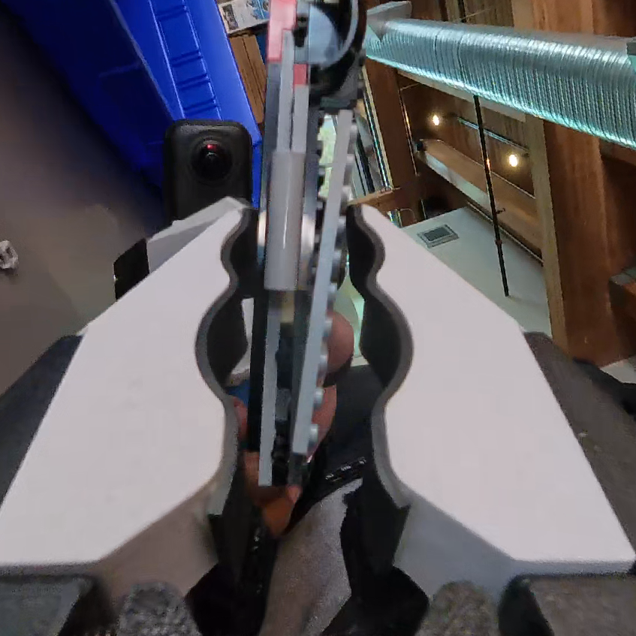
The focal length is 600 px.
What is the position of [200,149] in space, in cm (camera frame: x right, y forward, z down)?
(-5.9, 29.5, -8.6)

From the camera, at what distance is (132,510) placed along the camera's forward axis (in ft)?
0.230

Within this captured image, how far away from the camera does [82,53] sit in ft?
1.002

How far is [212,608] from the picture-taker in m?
0.264

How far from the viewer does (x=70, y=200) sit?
298 mm

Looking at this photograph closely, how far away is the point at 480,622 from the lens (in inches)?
2.37

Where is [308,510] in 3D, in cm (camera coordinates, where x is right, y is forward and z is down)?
(-0.6, 34.0, 10.4)

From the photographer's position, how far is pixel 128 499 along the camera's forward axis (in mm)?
71

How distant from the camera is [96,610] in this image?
65 millimetres

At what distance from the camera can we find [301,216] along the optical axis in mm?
134

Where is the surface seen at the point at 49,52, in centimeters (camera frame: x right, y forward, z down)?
(-14.1, 30.5, -14.0)

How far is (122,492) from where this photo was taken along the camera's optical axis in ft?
0.236
